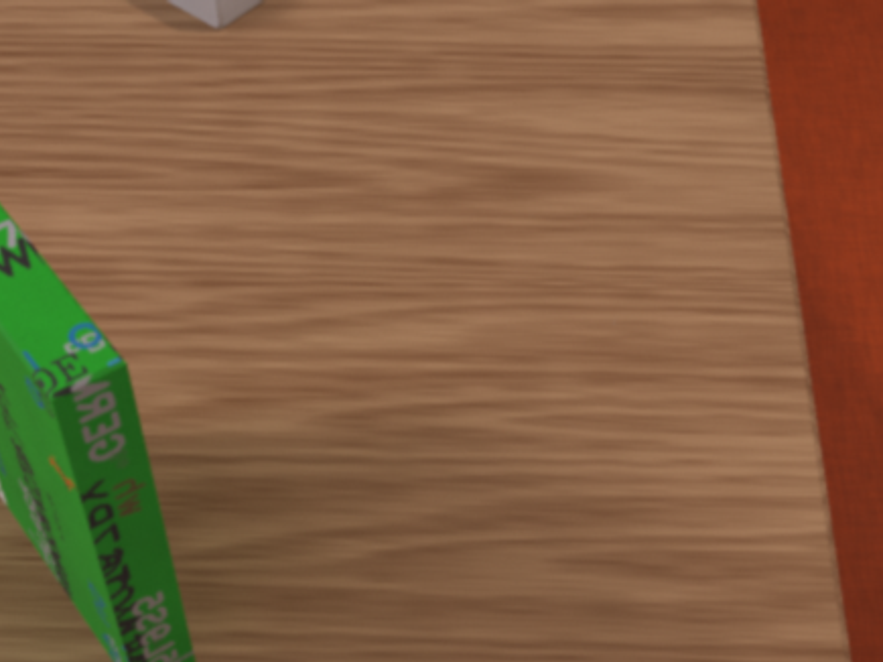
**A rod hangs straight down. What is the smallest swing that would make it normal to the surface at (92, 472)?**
90°

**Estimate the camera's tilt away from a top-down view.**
43°

